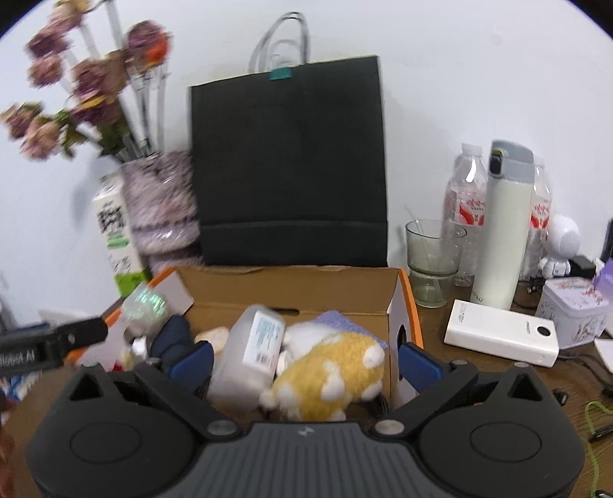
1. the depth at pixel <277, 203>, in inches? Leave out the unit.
14
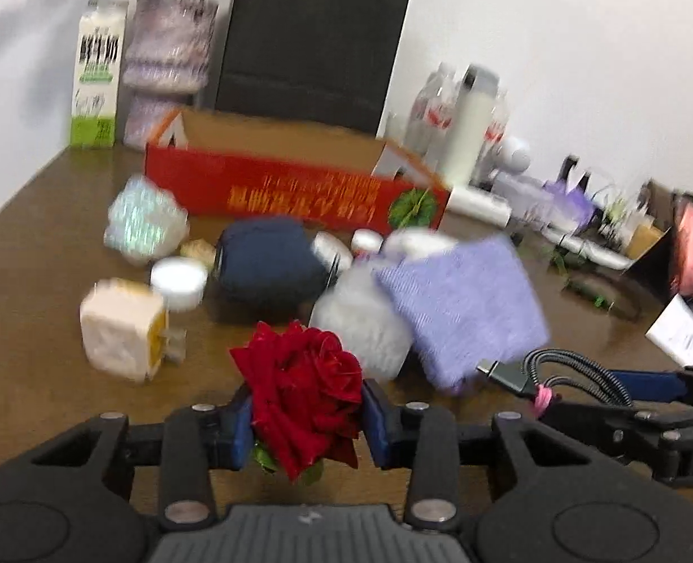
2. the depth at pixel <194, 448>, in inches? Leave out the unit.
3
